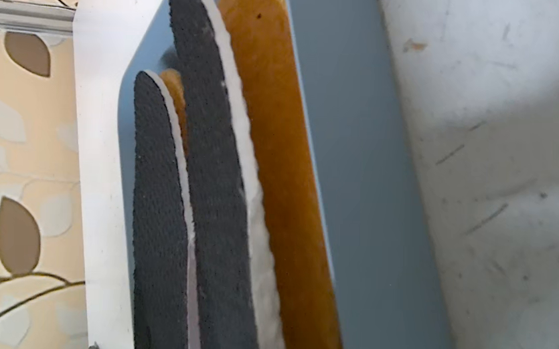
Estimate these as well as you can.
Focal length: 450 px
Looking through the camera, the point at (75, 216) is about 72.4 cm away.
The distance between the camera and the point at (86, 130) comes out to 55.7 cm.
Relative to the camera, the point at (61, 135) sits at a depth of 73.3 cm.
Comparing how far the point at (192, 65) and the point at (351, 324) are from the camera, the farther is the point at (192, 65).
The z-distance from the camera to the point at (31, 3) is 68.7 cm.
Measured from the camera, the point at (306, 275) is 11.3 cm away.
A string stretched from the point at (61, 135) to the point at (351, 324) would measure 74.1 cm.
